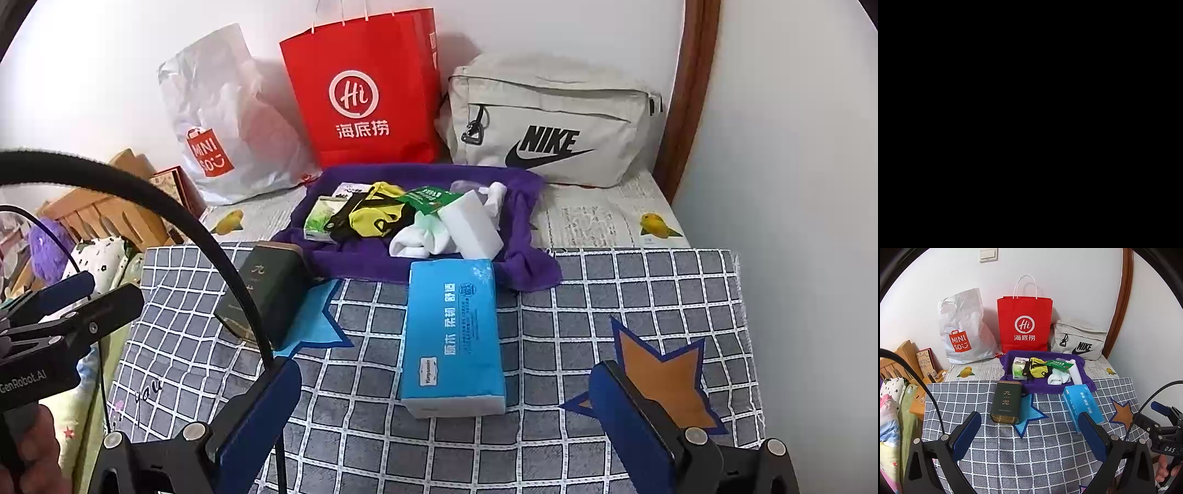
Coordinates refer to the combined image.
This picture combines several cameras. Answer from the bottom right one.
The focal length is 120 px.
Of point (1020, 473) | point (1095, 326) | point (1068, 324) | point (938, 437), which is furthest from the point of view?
point (1095, 326)

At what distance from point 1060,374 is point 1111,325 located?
1.965 feet

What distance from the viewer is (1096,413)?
29.9 cm

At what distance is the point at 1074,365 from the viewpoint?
1.329 ft

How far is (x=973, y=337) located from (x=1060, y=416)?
0.425 m

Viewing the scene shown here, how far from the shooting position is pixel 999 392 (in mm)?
330

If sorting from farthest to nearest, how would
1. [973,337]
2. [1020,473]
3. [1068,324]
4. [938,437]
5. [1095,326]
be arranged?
[1095,326] → [1068,324] → [973,337] → [938,437] → [1020,473]

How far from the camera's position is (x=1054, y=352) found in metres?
0.540

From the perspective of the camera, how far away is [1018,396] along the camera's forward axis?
1.081ft

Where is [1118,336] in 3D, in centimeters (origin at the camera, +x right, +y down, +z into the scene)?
(62.2, -30.1, 60.0)

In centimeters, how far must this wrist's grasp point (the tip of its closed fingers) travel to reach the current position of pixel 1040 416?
24.0

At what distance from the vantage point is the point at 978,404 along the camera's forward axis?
13.99 inches

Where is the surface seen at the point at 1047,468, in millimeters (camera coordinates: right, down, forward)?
(48, 237, 241)

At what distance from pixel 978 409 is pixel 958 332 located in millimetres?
292

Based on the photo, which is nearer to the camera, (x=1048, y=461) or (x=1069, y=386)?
(x=1048, y=461)

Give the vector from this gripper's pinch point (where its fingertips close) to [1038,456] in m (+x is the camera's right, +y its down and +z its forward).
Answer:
(0.024, 0.174, 0.133)

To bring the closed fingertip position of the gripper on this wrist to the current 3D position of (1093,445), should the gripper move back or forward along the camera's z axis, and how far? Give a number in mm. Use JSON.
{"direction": "back", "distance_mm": 59}

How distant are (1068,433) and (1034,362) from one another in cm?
31.3

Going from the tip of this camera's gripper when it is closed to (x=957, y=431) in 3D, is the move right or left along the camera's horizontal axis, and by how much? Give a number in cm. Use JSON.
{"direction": "left", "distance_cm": 5.4}

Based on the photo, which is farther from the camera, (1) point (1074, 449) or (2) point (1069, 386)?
(2) point (1069, 386)

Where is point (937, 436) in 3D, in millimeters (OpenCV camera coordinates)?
(-293, 183, 250)

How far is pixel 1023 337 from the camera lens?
501 millimetres

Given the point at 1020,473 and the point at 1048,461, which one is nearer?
the point at 1020,473

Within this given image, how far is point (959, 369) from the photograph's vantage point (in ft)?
1.539

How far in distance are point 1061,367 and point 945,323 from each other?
0.474 metres

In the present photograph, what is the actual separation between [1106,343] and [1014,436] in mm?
847

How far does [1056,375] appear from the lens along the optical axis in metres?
0.435
